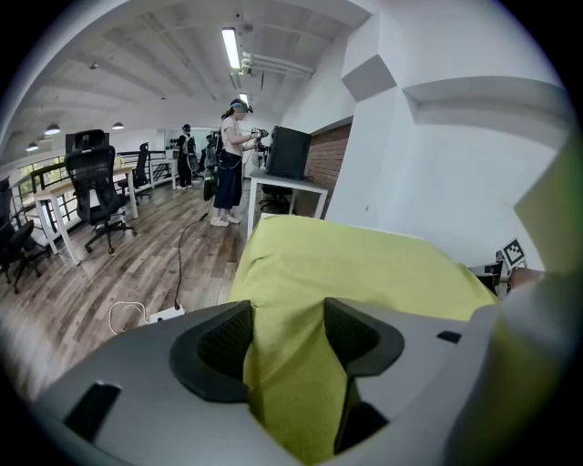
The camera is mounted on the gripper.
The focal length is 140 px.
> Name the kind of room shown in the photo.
An open-plan office or workspace
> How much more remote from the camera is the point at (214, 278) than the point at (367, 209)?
Roughly 1.0 ft.
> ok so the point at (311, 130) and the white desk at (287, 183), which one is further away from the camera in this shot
The point at (311, 130).
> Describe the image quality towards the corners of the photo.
Blurry, with dark fisheye vignetting
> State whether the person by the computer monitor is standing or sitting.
The person is standing.
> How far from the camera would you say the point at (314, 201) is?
Roughly 6.1 ft.
